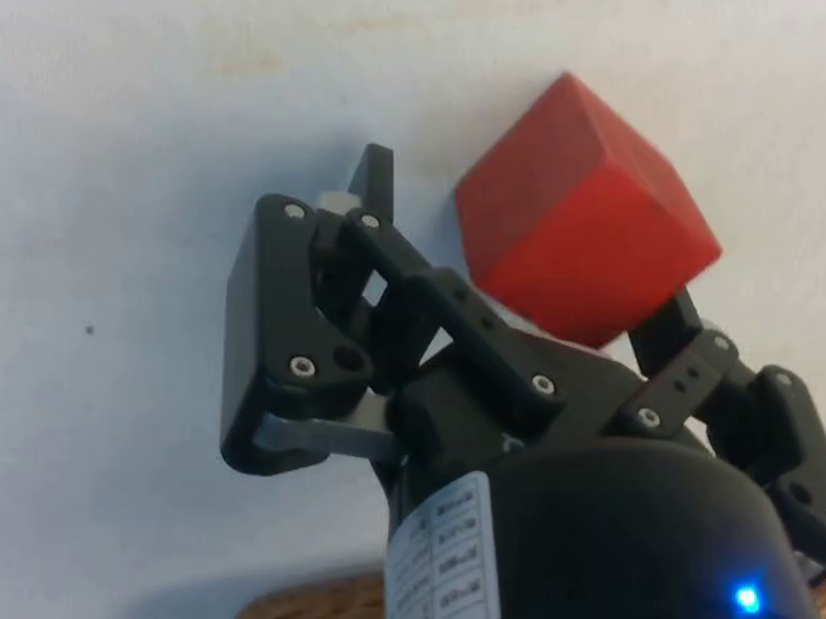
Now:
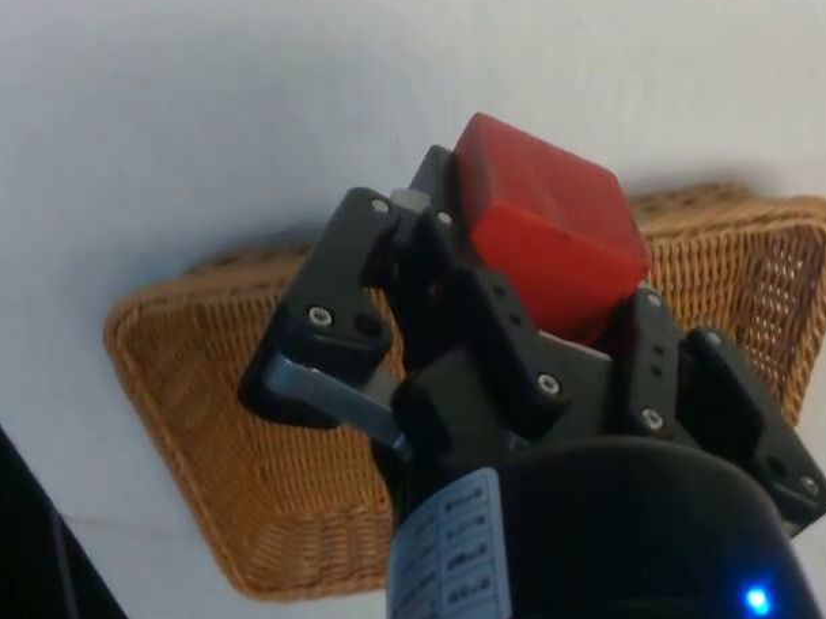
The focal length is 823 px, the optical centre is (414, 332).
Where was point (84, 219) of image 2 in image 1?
[121, 576]
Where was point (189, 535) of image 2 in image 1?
out of view
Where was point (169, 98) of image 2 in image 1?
[213, 468]
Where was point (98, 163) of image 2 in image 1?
[133, 530]
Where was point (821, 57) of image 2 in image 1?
out of view
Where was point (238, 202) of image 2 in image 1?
[300, 546]
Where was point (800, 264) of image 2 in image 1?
out of view
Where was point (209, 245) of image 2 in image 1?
[268, 584]
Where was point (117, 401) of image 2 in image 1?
out of view
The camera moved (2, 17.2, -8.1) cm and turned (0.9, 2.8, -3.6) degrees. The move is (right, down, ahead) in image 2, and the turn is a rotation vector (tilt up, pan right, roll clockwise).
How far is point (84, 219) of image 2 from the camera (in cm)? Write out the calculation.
Same point in image 1: (121, 576)
Lens distortion: small
Without the rotation = (121, 576) rotated by (-0.9, -2.8, 3.6) degrees = (58, 574)
Parallax in y = 574 − 219 = 355 px
Pixels from centre = 574 − 332 = 242 px
Depth = (focal length × move down − pixels from centre × move ahead) / parallax = (823 × 17.2 − 242 × (-8.1)) / 355 = (14155.6 − (-1960.2)) / 355 = 16115.8 / 355 = 45.4 cm
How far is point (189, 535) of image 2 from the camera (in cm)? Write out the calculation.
Same point in image 1: out of view, so can't triangulate
Estimated depth ≈ 65.6 cm
